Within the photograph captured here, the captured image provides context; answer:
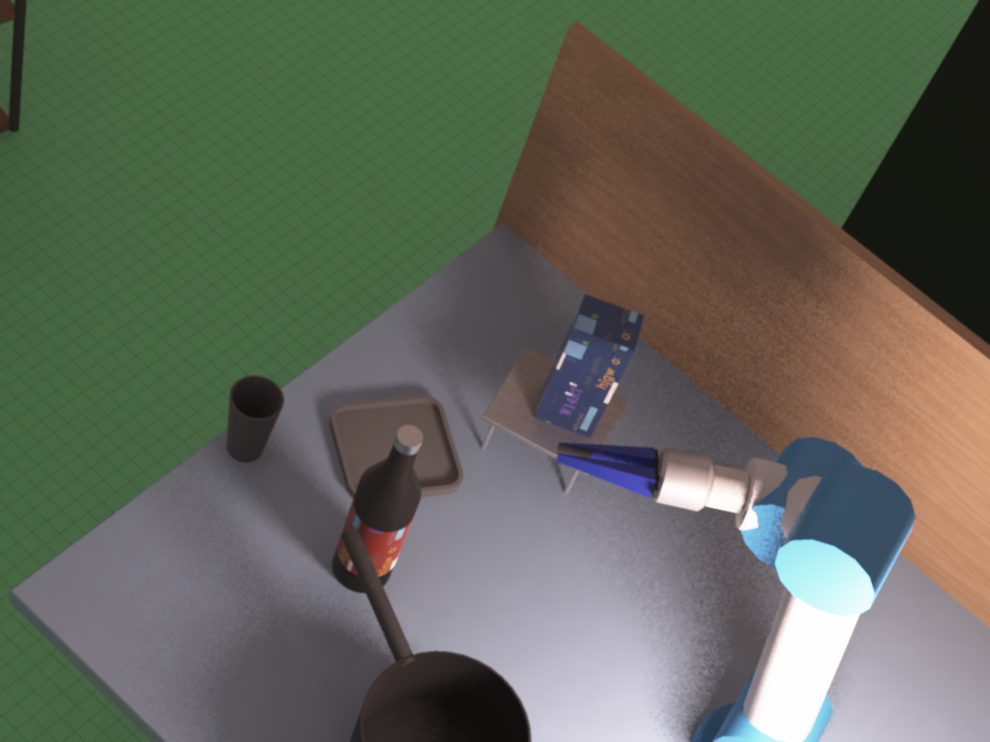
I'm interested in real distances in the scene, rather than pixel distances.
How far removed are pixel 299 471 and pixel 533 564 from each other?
0.326m

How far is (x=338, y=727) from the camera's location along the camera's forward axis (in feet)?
7.281

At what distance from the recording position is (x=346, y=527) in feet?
7.428

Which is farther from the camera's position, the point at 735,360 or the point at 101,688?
the point at 735,360

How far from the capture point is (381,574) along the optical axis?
230.5cm

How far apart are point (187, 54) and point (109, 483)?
1.062m

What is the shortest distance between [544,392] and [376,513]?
13.17 inches

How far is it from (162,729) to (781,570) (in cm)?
74.8

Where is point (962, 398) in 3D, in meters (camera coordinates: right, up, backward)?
(0.588, -0.035, -2.347)

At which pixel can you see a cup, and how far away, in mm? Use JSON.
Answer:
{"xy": [251, 416], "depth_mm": 2404}

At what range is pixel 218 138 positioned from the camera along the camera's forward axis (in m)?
3.748

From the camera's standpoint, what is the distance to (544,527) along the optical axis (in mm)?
2458

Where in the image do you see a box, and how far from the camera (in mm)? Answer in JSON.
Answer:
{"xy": [589, 365], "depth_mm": 2347}

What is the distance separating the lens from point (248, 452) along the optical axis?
2381 mm

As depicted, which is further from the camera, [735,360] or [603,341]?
[735,360]

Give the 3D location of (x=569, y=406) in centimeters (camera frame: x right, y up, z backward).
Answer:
(9.7, -4.6, -241.8)

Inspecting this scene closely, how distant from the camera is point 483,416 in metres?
2.437

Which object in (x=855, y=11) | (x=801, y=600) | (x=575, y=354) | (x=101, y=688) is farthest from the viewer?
(x=855, y=11)

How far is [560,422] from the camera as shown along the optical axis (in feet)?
8.035
